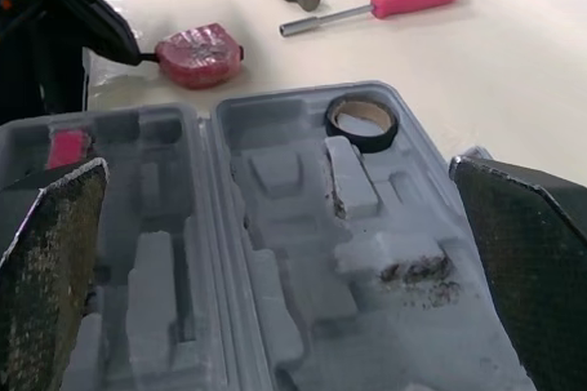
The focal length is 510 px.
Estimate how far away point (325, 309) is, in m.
0.232
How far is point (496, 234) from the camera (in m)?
0.085
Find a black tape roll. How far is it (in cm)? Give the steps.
Position in the image: (361, 107)
Opposite edges: (329, 105), (393, 139)
Span in the image = sqrt((393 - 329)**2 + (139 - 105)**2) = 72 px
Real span ~ 4.4 cm
Distance from the camera = focal length * real span / span in the image = 510 * 4.4 / 72 = 31.2 cm
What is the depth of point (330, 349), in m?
0.217
